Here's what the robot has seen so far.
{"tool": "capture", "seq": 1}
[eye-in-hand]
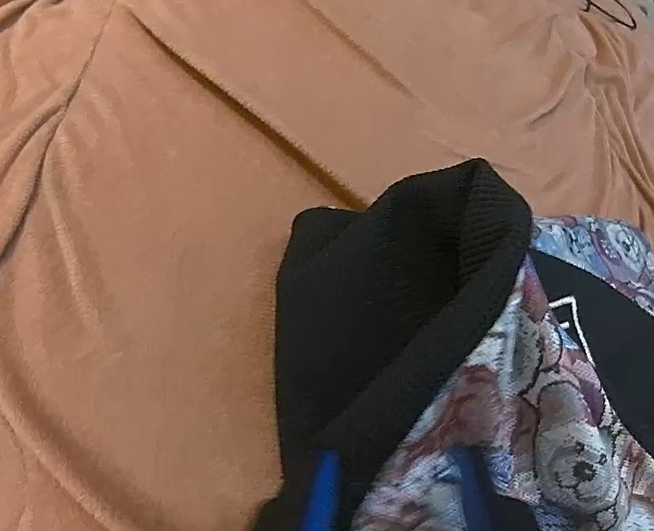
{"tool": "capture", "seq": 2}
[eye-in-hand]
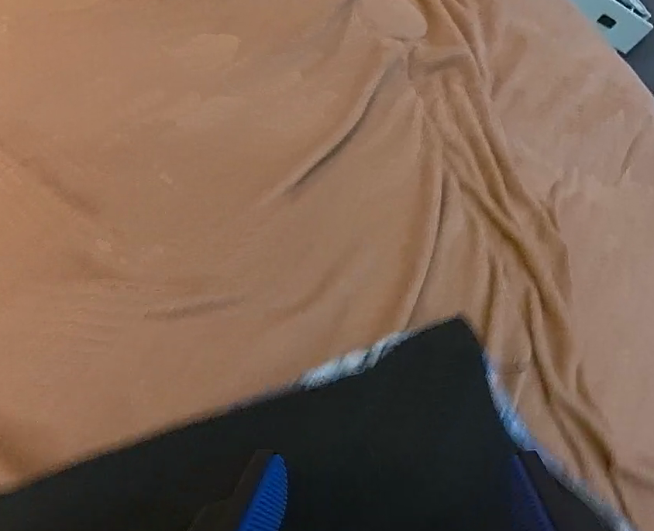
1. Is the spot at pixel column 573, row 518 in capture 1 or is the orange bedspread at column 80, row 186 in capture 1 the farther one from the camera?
That's the orange bedspread at column 80, row 186 in capture 1.
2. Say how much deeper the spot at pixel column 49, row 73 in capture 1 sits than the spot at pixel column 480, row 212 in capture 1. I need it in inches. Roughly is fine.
2 in farther.
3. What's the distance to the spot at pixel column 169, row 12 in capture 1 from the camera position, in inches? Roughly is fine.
About 9 in.
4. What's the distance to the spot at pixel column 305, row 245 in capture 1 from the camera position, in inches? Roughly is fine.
Estimated at 7 in.
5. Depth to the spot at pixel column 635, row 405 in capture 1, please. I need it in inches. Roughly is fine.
6 in from the camera.
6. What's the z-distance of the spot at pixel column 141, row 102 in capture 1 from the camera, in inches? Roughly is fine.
It's 8 in away.
